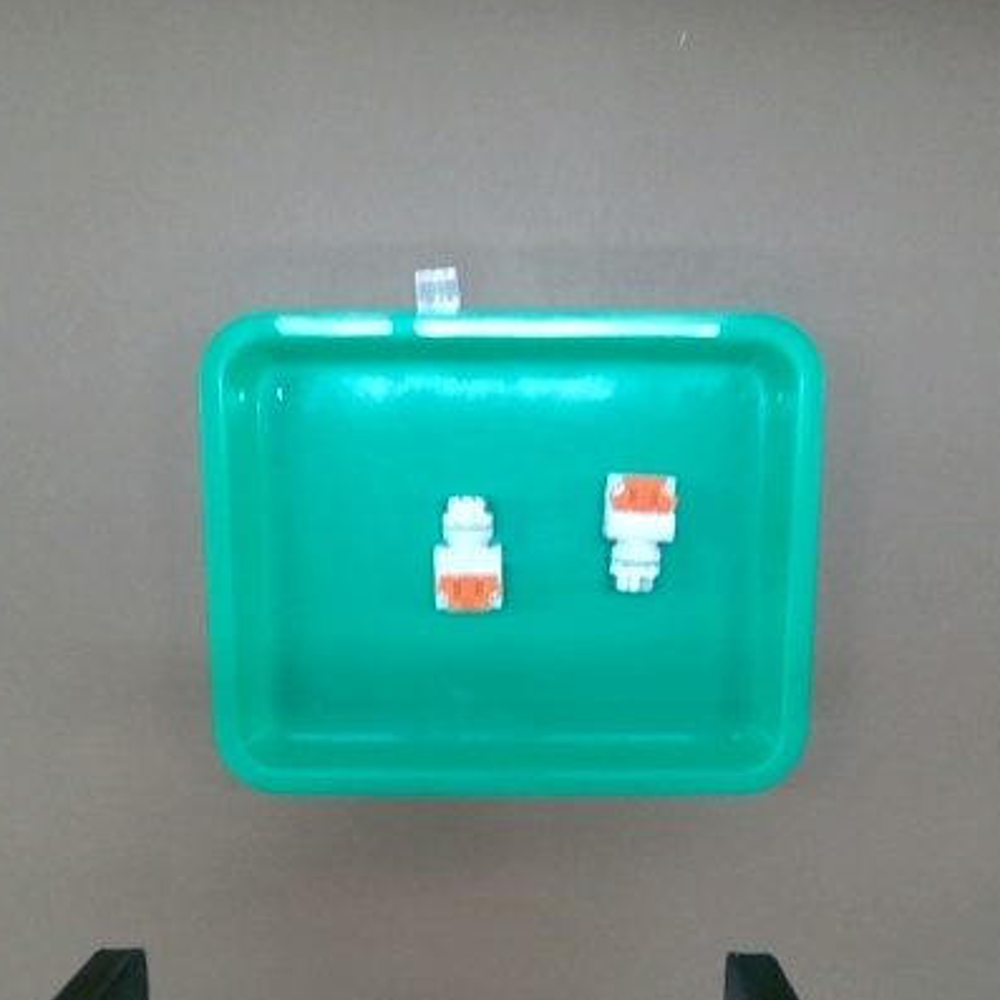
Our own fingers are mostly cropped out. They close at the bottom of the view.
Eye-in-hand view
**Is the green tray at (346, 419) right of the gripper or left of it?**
left

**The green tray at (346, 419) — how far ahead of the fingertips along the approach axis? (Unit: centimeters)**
39.4

